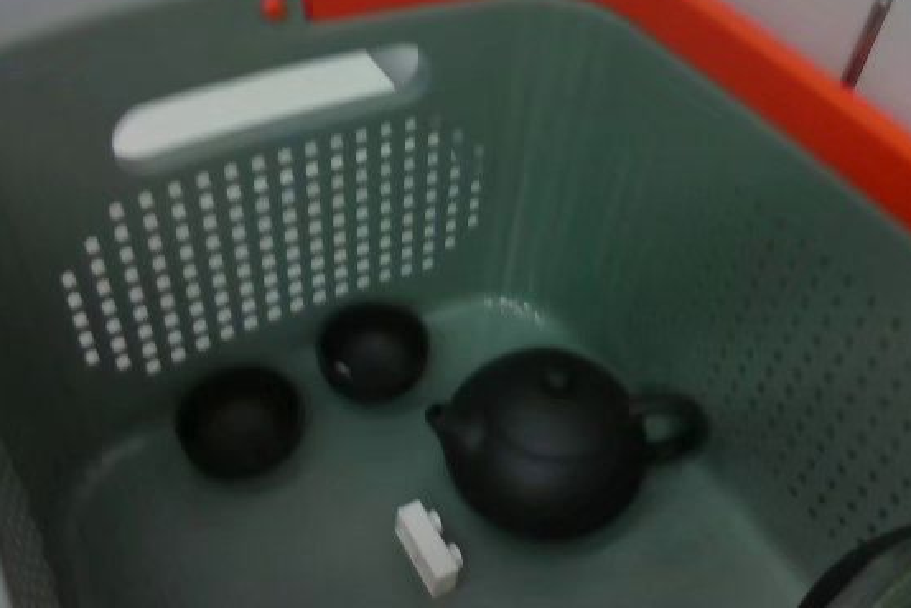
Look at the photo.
The dark teapot — how wide is it in reality? I need it in cm. Answer: 7.7
Between the small white block @ [437, 559] and the dark teapot @ [547, 447], how far is it? I need it in cm. Answer: 5.8
